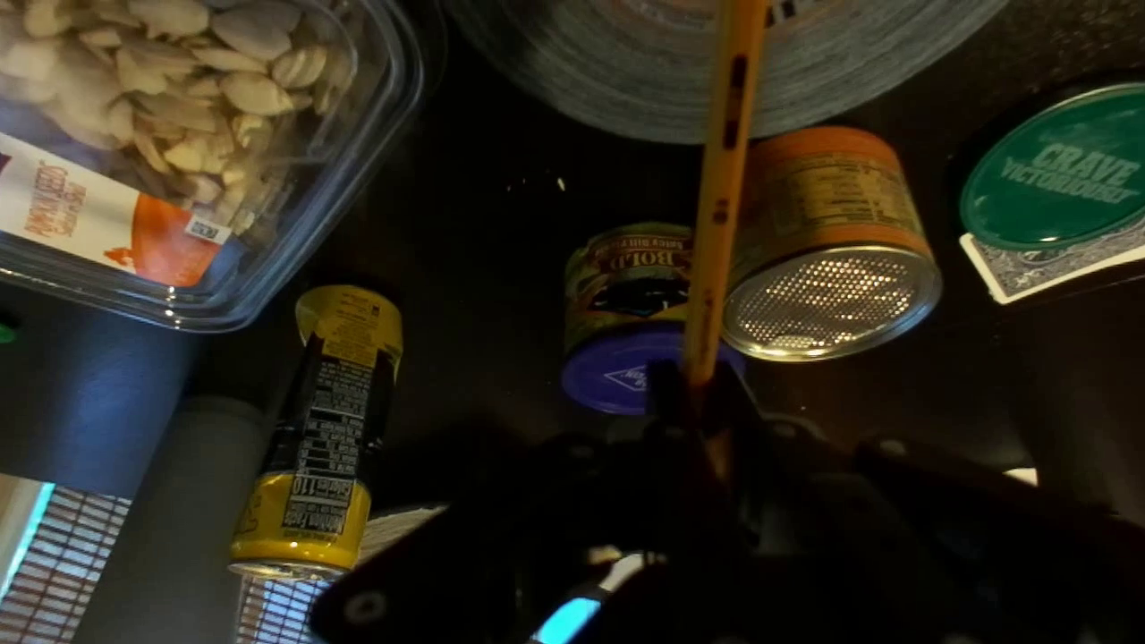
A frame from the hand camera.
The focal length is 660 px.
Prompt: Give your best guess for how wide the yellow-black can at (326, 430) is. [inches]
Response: 1.8 in

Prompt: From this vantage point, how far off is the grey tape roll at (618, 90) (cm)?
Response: 18.8 cm

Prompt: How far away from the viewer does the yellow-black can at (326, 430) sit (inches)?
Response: 12.1 in

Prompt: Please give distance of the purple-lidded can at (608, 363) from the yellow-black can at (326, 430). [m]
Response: 0.136 m

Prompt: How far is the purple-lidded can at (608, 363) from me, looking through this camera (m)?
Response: 0.297 m

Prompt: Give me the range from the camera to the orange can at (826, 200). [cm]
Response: 23.7 cm

